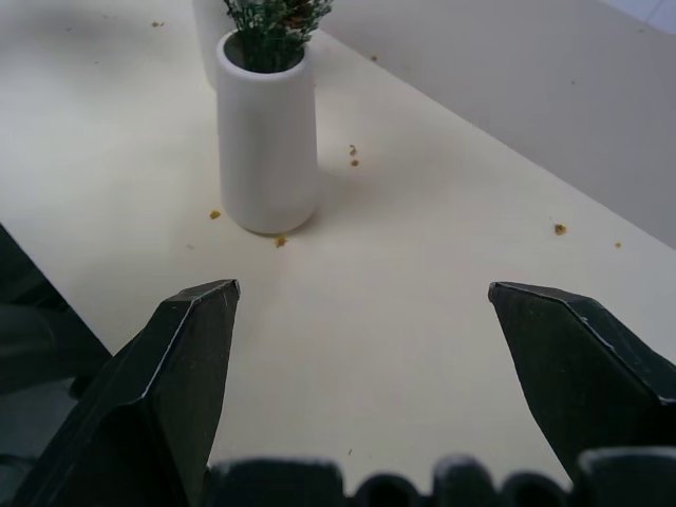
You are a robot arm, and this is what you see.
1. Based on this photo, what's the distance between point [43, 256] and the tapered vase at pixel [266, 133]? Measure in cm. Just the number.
19.8
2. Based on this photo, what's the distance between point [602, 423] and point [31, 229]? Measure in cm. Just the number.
37.9
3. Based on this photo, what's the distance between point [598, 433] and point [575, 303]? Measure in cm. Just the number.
2.2
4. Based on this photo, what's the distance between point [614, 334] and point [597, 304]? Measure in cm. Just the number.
0.8
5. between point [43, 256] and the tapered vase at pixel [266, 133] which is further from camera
point [43, 256]
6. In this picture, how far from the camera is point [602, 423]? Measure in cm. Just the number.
6.6
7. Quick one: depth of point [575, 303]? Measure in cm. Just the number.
7.5
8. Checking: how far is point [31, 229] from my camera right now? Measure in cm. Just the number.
32.0
